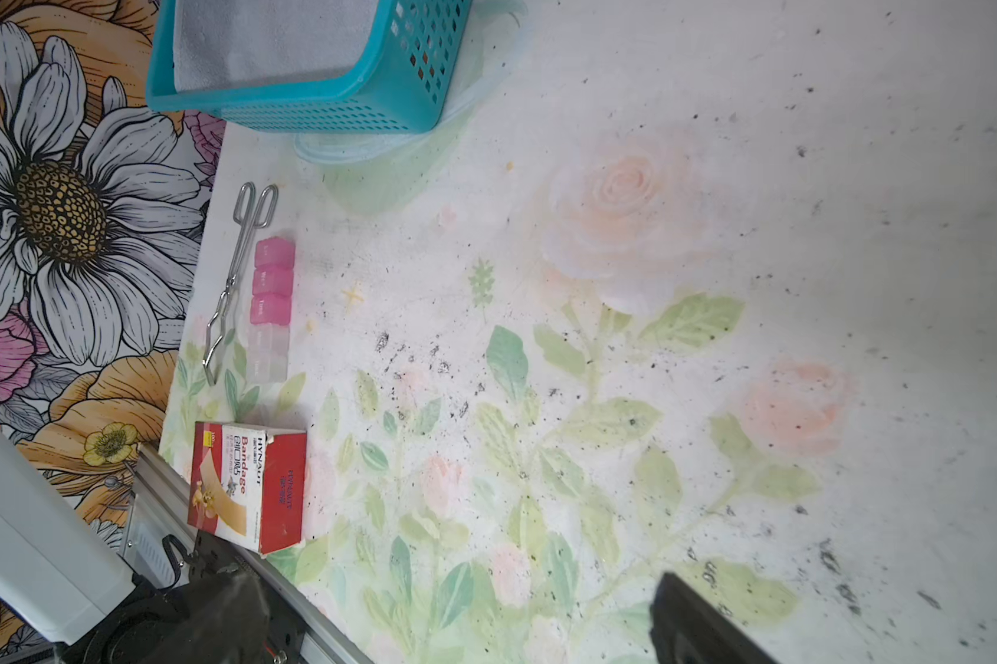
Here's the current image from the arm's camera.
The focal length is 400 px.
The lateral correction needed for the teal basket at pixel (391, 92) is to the left.
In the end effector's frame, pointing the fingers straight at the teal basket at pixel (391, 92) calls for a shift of 0.042 metres to the left and 0.125 metres up.
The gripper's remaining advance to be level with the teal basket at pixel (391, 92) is 0.266 metres.
